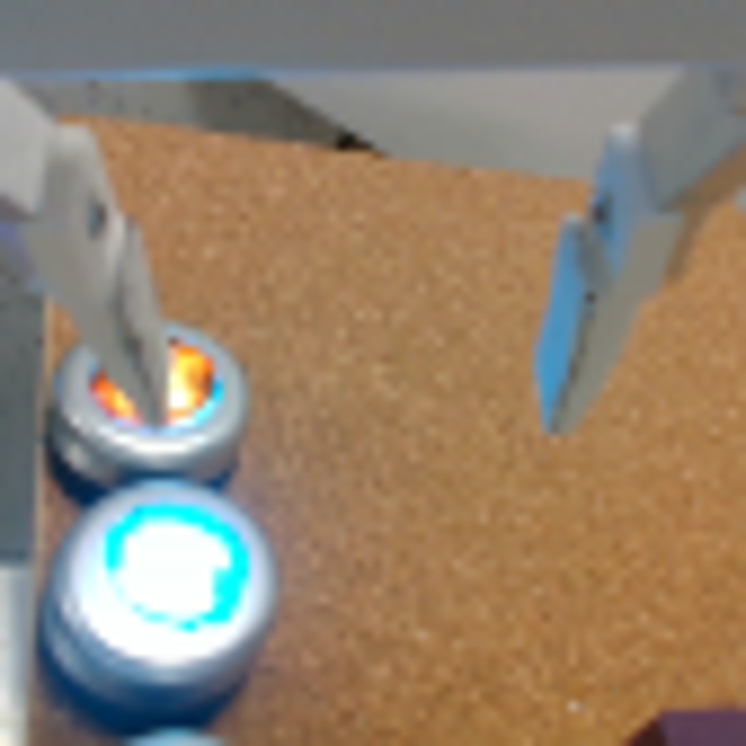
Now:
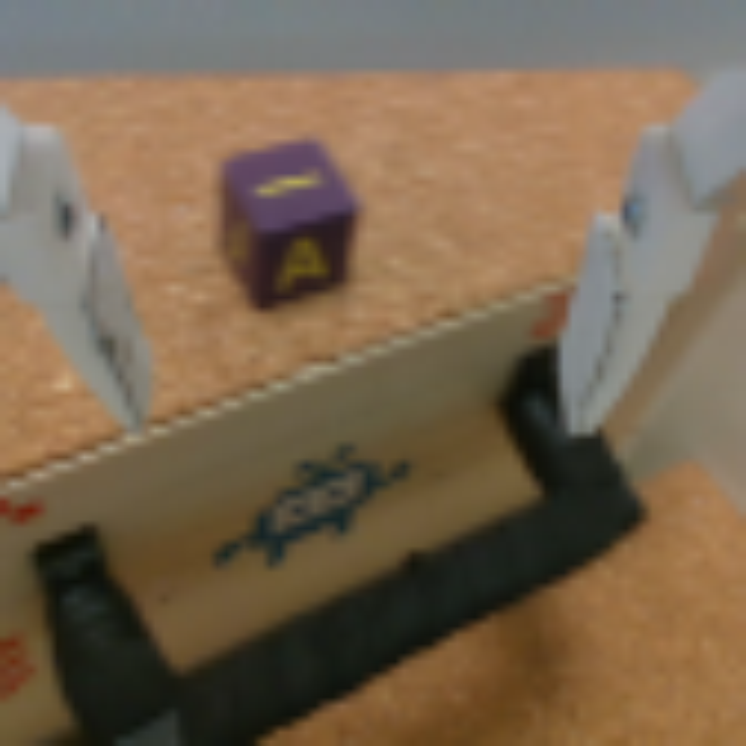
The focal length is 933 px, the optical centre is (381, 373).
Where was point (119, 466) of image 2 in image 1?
out of view
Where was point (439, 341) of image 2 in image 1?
out of view
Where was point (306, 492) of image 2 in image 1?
out of view
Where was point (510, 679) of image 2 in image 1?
out of view
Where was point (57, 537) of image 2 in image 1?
out of view
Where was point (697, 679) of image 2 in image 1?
out of view
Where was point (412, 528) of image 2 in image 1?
out of view
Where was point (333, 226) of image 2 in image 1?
out of view
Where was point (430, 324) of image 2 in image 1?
out of view
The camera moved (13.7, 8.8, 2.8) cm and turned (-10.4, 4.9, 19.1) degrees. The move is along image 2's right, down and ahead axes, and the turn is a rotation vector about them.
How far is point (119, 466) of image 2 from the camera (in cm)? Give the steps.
Same point in image 1: out of view, so can't triangulate
Estimated depth: about 28.0 cm
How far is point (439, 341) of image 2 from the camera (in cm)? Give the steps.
Same point in image 1: out of view, so can't triangulate
Estimated depth: about 32.2 cm
